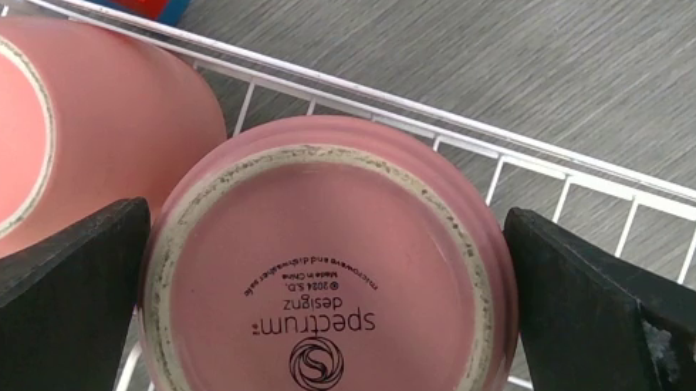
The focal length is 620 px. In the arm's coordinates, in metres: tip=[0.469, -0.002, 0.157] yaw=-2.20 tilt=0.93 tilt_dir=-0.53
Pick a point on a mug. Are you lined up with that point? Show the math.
Mug: at (328, 303)
Where the gripper would land if lowered vertically: (321, 222)
Gap right in the picture ≈ 0.006 m
Gap up in the picture ≈ -0.014 m
Picture right, in the arm's axes = (cos(yaw), sin(yaw)) = (cos(-2.20), sin(-2.20)) = (-0.589, -0.808)
Picture up, in the arm's axes = (-sin(yaw), cos(yaw)) = (0.808, -0.589)
Move = gap right × picture right + gap up × picture up = 0.006 × (-0.589, -0.808) + (-0.014) × (0.808, -0.589) = (-0.015, 0.003) m
Goal = tip + move = (0.469, -0.002) + (-0.015, 0.003) = (0.454, 0.001) m
Length of the move = √((-0.015)² + 0.003²) = 0.015 m
Lined up (within 0.02 m)? 0.015 < 0.02, so yes
